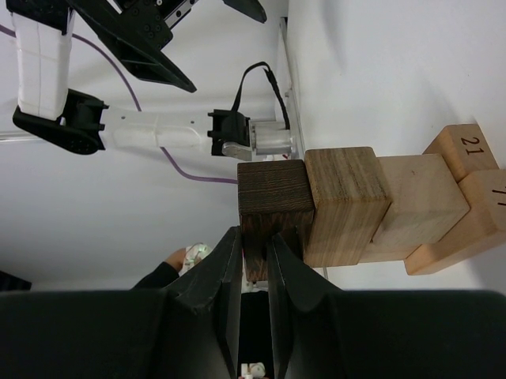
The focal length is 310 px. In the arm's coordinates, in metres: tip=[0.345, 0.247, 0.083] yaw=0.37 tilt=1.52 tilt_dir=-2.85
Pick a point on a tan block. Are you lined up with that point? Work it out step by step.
Tan block: pixel (345, 204)
Spot straight below the gripper: (451, 228)
Offset right in the image: about 0.012 m (measured in the arm's xy plane; from this camera angle, the point appears left of the landing spot)
Offset up in the image: about 0.034 m
Image right, in the arm's axes = (cos(yaw), sin(yaw)) = (cos(0.37), sin(0.37)) = (0.932, 0.362)
Image up, in the arm's axes = (-sin(yaw), cos(yaw)) = (-0.362, 0.932)
Move = offset right * image right + offset up * image up = 0.012 * (0.932, 0.362) + 0.034 * (-0.362, 0.932) = (-0.001, 0.036) m
Goal = tip + move = (0.345, 0.247) + (-0.001, 0.036) = (0.344, 0.283) m
Distance to move = sqrt((-0.001)^2 + 0.036^2) = 0.036 m
Lined up (within 0.02 m)? 0.036 >= 0.02, so no
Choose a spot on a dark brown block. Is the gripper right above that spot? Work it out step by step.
Dark brown block: pixel (274, 197)
Spot straight below the gripper: (451, 228)
Offset right in the image: about 0.005 m (measured in the arm's xy plane; from this camera angle, the point appears left of the landing spot)
Offset up in the image: about 0.032 m
Image right, in the arm's axes = (cos(yaw), sin(yaw)) = (cos(0.37), sin(0.37)) = (0.932, 0.362)
Image up, in the arm's axes = (-sin(yaw), cos(yaw)) = (-0.362, 0.932)
Move = offset right * image right + offset up * image up = 0.005 * (0.932, 0.362) + 0.032 * (-0.362, 0.932) = (-0.007, 0.032) m
Goal = tip + move = (0.345, 0.247) + (-0.007, 0.032) = (0.338, 0.279) m
Distance to move = sqrt((-0.007)^2 + 0.032^2) = 0.033 m
Lined up (within 0.02 m)? 0.033 >= 0.02, so no
